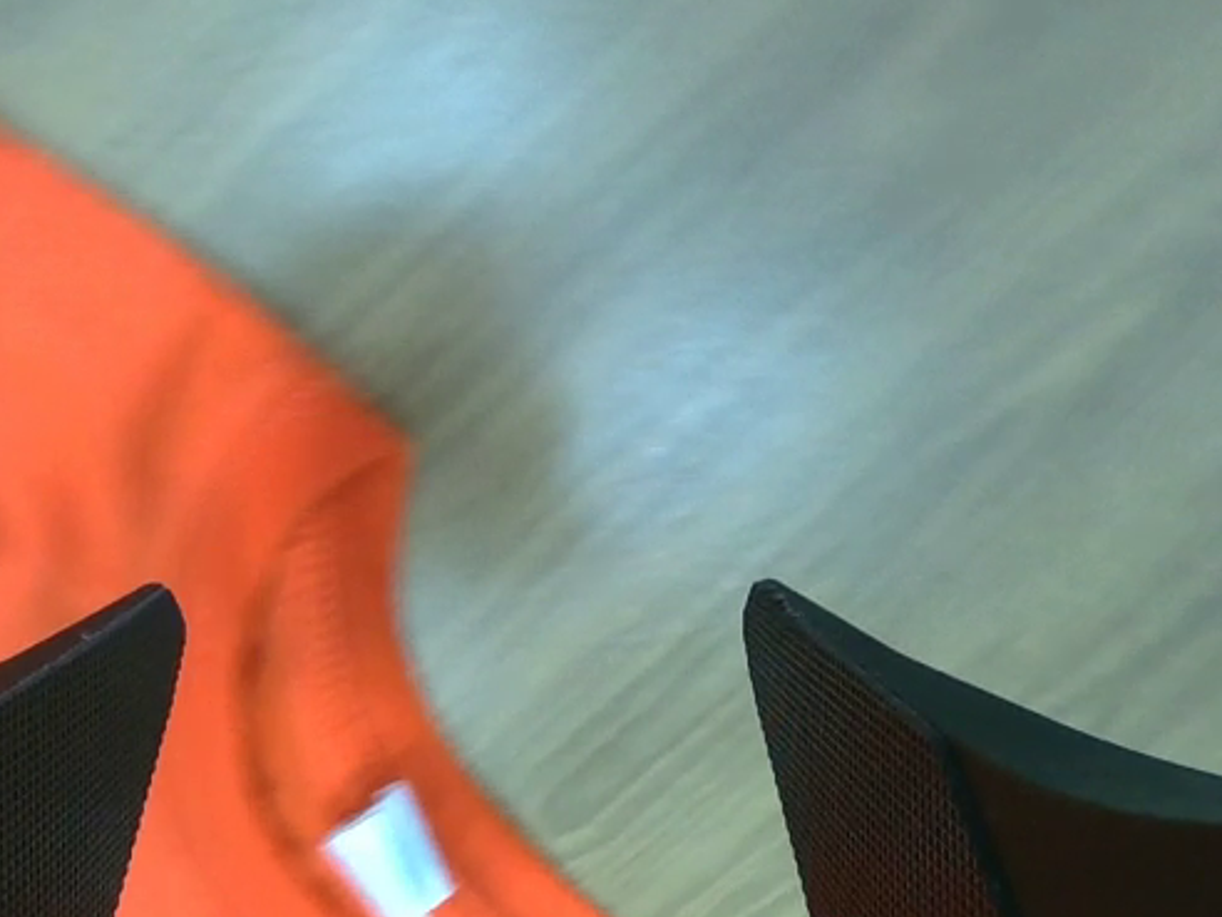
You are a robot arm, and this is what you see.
To drag the collar toward the middle of the image, which side of it do you hold, right or left?
right
If the picture loses rows of pixels from its top, does the tag at pixel 386,858 outlast the collar?
yes
Which side edge of the image, right or left, would the collar reach first if pushed sideways along the shortest route out?
left
